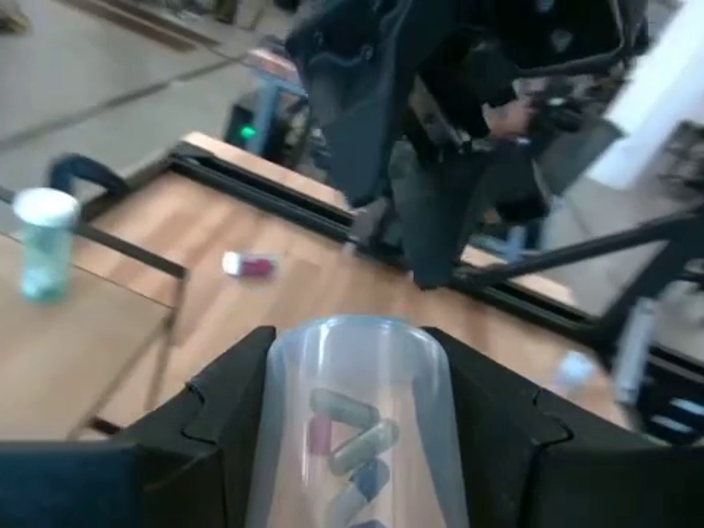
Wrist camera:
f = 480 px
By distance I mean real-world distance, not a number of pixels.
Compute the norm of the vector from the spot at pixel column 346, row 179 to the spot at pixel column 289, row 68.
It comes to 1.56 m.
Guess how far the spot at pixel column 88, row 121 is from the lens.
Maybe 2.48 m.
Guess how far the spot at pixel column 289, row 68 is from the lens.
Approximately 1.58 m.
ok so the spot at pixel column 346, row 179 and the spot at pixel column 110, row 91, which one is further away from the camera in this shot
The spot at pixel column 110, row 91.
